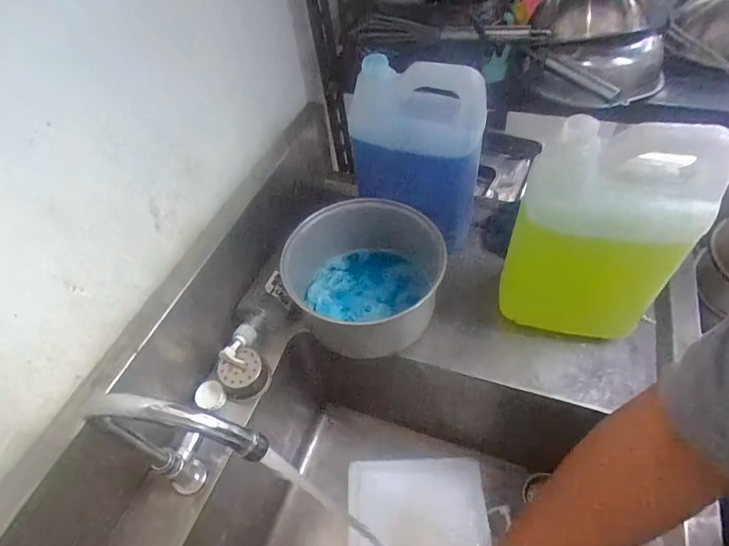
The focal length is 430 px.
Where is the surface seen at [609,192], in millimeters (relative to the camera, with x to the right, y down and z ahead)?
(267, -87, 473)

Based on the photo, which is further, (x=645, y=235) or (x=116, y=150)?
(x=116, y=150)

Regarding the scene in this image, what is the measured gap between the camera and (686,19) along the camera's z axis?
68.1cm

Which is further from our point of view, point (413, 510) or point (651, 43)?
point (413, 510)

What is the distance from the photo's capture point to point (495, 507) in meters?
0.782

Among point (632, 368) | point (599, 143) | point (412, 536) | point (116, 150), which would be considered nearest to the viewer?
point (599, 143)

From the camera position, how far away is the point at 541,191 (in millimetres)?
488

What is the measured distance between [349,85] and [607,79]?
15.80 inches

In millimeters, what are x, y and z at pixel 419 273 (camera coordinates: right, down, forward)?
(89, 0, 705)

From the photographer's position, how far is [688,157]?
0.445 metres

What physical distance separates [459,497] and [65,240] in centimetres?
74.2

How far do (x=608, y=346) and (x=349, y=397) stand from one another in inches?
19.54

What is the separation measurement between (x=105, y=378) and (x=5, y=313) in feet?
0.395

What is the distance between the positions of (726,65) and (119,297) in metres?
0.917

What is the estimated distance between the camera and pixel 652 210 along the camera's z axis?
0.473 meters

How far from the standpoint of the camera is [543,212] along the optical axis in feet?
1.642

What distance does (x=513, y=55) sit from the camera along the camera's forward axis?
66.6 centimetres

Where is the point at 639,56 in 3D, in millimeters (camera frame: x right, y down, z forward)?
(394, -311, 624)

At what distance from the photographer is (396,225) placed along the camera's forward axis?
713mm

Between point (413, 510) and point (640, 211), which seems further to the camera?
point (413, 510)

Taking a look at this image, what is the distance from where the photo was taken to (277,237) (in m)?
0.891

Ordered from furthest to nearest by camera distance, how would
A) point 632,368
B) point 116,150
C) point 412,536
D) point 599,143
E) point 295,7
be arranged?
1. point 116,150
2. point 412,536
3. point 295,7
4. point 632,368
5. point 599,143

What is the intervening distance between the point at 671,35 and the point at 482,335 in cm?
54.4
